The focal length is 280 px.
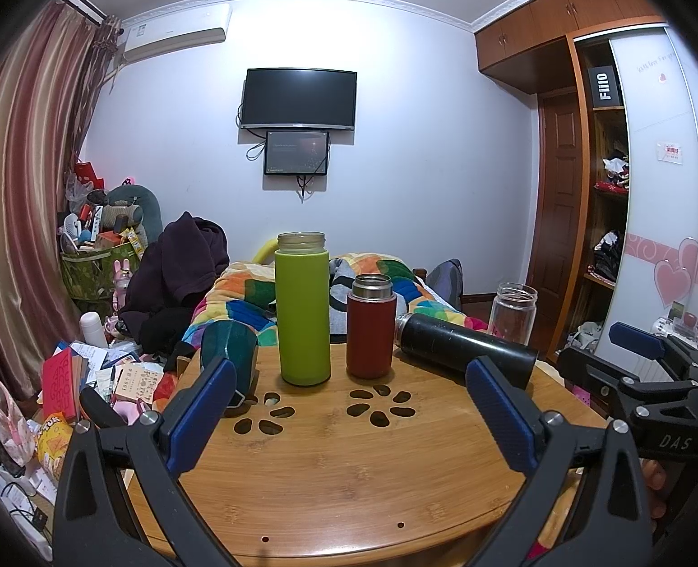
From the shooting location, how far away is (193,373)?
1.055 ft

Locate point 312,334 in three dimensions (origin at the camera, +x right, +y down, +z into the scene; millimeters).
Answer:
(-42, 57, 311)

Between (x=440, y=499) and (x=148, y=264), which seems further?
(x=148, y=264)

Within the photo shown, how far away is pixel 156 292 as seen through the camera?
2.704ft

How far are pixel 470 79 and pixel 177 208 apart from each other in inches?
97.64

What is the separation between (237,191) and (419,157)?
129.6 centimetres

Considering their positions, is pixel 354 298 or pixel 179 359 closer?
pixel 354 298

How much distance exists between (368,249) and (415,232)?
375 millimetres

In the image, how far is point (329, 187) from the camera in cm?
177.2

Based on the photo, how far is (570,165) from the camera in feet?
5.216

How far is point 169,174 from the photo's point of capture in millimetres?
1501

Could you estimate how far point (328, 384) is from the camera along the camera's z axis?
331 millimetres

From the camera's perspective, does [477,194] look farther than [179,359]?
Yes

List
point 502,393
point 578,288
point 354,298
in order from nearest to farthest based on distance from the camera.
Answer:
point 502,393 → point 354,298 → point 578,288

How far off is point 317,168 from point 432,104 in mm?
1023

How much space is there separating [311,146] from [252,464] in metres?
1.740

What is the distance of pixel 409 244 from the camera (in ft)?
6.605

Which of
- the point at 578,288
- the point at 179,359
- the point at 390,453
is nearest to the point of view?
the point at 390,453

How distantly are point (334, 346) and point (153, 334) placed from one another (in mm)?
592

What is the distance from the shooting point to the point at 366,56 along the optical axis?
1491 millimetres

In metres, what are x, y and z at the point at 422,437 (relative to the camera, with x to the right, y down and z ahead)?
(0.073, 0.154, 0.240)

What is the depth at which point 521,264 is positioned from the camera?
7.574 ft

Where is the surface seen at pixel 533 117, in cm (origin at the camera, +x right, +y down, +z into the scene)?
(174.9, -157.5, 183.2)
